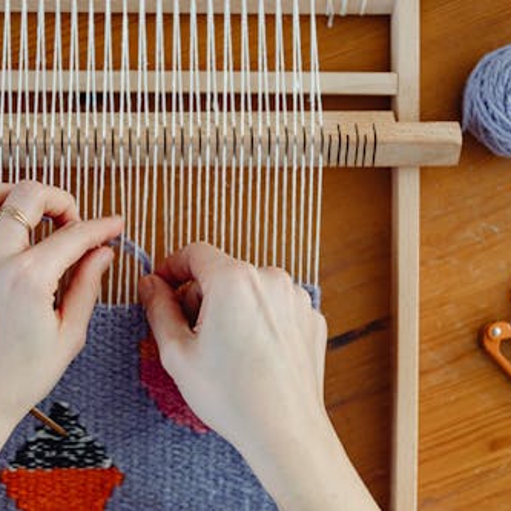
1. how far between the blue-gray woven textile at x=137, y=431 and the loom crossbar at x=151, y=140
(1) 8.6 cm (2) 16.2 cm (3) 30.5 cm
2
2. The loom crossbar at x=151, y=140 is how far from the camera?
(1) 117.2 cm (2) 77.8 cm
2
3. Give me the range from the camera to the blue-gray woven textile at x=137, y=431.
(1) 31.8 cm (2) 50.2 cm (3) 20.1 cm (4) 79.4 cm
4
